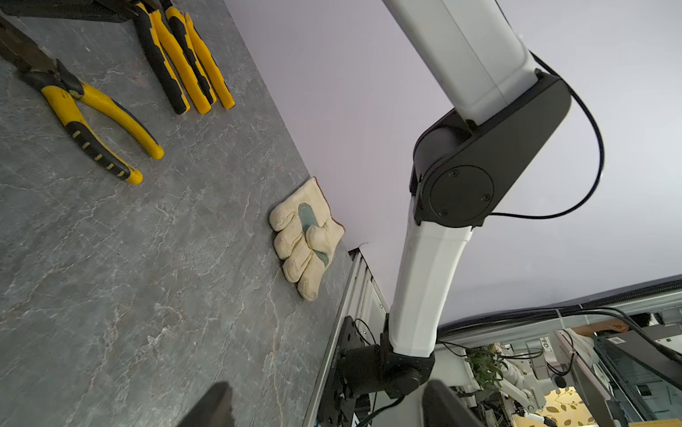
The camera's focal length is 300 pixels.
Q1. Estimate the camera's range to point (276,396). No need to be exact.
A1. 32 centimeters.

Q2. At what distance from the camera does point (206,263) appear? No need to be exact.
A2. 30 centimeters.

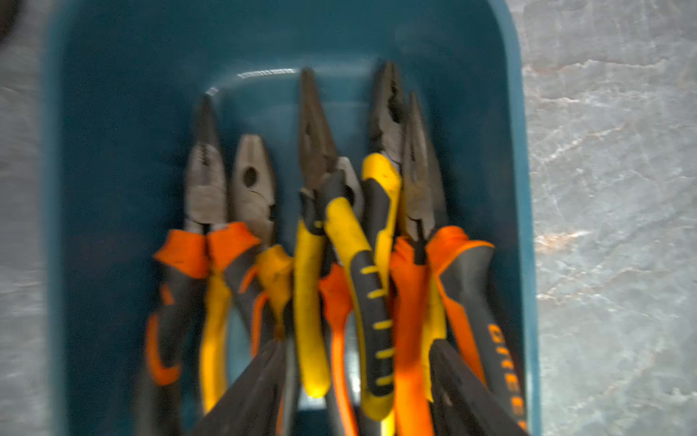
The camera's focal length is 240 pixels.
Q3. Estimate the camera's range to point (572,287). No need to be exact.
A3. 15 centimeters.

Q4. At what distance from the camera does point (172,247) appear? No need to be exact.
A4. 11 centimeters.

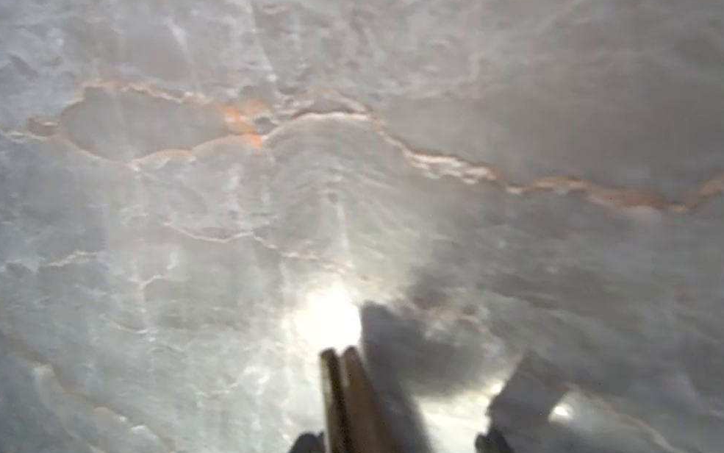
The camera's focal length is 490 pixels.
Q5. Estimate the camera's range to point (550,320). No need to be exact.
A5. 8 centimeters.

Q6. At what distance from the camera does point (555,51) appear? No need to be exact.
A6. 7 centimeters.

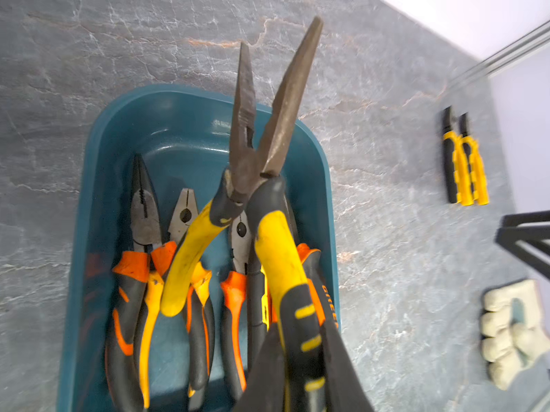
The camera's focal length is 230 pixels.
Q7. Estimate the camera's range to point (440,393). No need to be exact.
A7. 30 centimeters.

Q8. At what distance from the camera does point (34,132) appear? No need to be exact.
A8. 18 centimeters.

